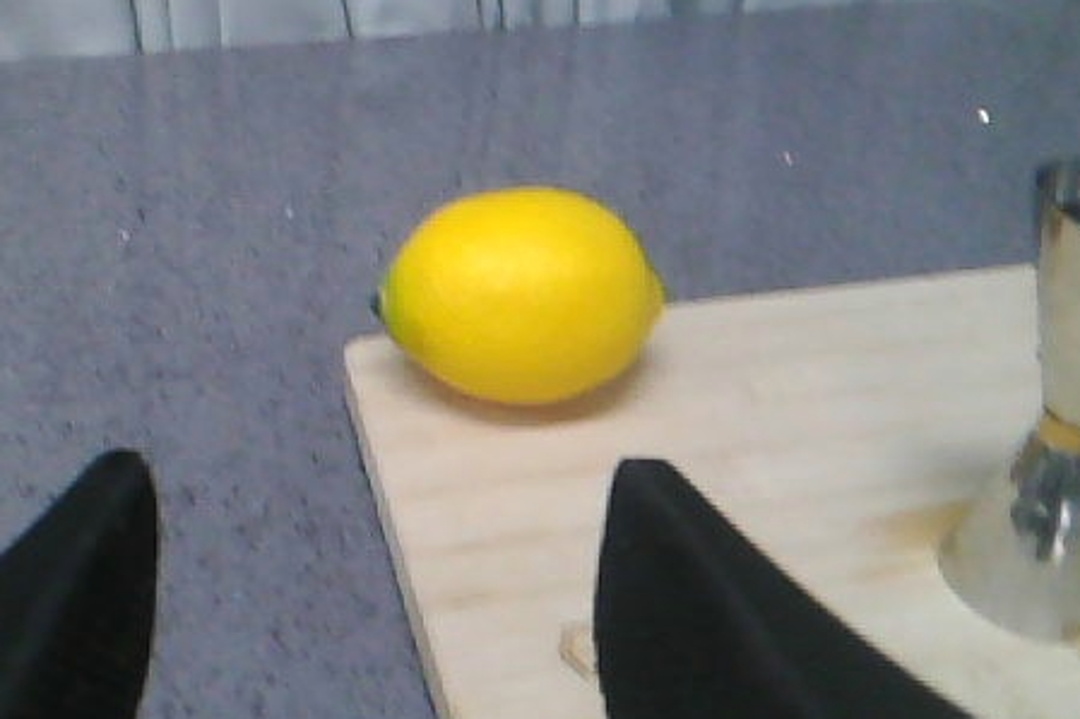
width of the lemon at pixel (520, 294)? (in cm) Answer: About 7.8 cm, judging by the image.
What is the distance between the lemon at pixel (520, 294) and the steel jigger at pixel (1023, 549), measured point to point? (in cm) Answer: roughly 14.6 cm
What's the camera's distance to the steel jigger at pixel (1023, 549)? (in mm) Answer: Close to 312 mm.
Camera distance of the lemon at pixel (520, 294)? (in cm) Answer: 35.3 cm, roughly.
